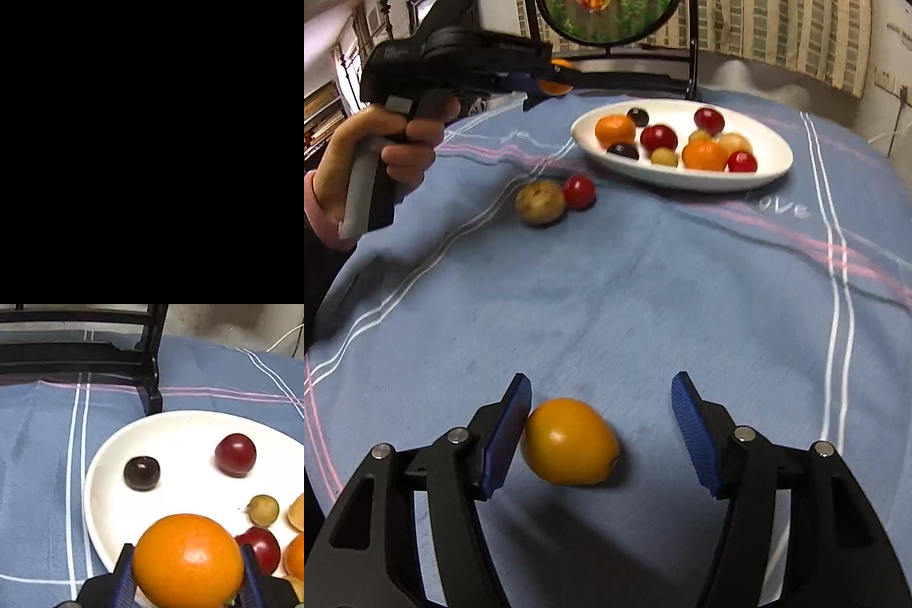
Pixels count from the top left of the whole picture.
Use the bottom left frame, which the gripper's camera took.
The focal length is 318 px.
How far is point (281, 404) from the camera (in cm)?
44.7
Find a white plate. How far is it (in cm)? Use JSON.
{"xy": [134, 451], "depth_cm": 28.5}
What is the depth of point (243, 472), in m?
0.304
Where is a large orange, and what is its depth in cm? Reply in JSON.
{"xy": [188, 562], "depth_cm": 9.6}
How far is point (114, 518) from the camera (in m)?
0.234
